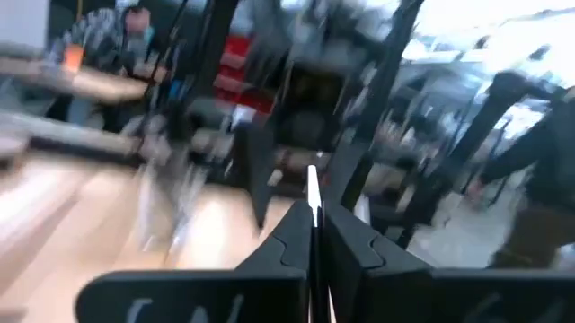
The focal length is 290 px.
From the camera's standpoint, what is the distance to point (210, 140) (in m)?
0.234

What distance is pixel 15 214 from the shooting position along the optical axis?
0.323 meters

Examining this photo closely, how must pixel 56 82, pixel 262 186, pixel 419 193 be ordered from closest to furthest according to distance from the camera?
pixel 262 186, pixel 419 193, pixel 56 82

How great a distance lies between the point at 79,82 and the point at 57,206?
149.7 cm

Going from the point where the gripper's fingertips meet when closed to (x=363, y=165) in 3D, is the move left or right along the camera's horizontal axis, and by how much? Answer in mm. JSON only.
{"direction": "right", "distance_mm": 45}

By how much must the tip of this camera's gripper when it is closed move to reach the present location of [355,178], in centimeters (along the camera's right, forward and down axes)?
(3.8, 10.3, -0.8)

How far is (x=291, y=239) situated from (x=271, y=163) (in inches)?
5.62

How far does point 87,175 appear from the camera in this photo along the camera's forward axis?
0.459 meters

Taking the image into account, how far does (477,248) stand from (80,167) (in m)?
3.737

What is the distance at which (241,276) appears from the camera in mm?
35

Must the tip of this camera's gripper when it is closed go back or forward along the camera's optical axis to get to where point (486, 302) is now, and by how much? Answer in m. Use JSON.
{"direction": "back", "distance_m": 0.074}

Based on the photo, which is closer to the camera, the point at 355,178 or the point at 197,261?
the point at 355,178

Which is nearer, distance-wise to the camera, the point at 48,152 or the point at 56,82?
the point at 48,152

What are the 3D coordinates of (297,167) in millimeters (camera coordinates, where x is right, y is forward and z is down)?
(6, 234, 3)

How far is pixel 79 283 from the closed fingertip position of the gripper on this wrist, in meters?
0.269

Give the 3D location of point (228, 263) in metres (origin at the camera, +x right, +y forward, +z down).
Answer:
(-0.076, 0.358, 0.123)

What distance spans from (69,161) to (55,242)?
241mm

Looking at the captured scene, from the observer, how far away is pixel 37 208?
0.345m

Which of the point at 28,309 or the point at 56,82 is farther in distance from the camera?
the point at 56,82

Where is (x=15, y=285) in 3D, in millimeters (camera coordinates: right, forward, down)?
(-230, 242, 102)

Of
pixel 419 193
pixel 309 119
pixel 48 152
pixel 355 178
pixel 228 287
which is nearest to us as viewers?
pixel 228 287

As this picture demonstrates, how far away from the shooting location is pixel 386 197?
0.242m

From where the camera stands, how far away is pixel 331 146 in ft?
0.756

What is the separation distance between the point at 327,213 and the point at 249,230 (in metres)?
0.379

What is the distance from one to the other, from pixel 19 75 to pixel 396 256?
2002mm

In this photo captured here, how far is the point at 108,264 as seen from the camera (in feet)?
0.968

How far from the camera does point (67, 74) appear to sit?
5.186 feet
